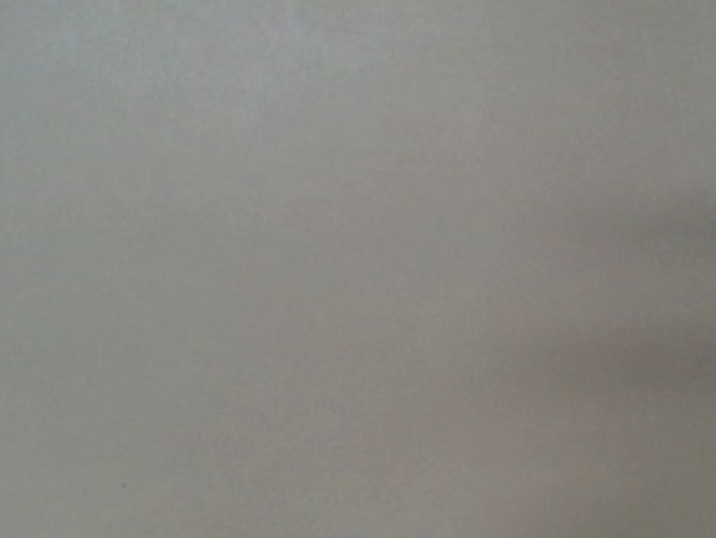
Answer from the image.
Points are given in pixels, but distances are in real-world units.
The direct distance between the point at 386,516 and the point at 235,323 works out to 187 millimeters.
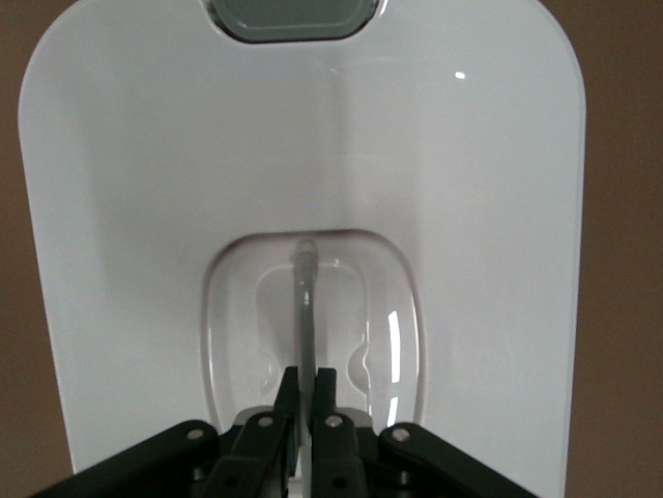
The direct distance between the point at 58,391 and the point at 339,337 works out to 138 millimeters.
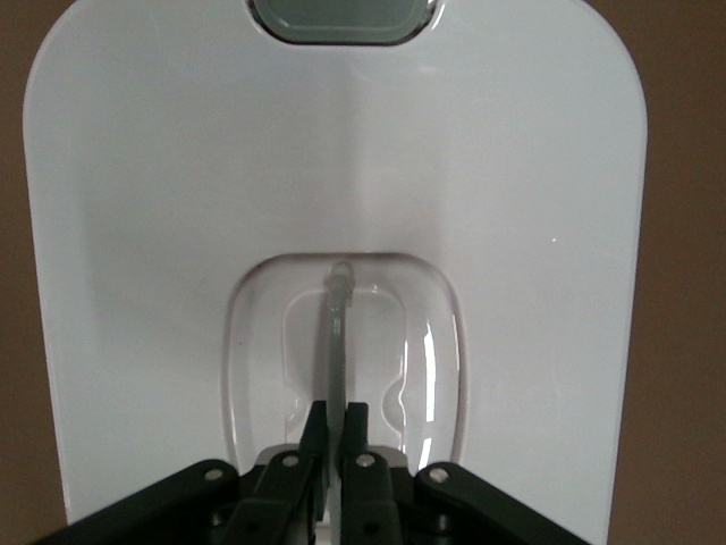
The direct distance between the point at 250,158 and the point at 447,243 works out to 78 millimeters.
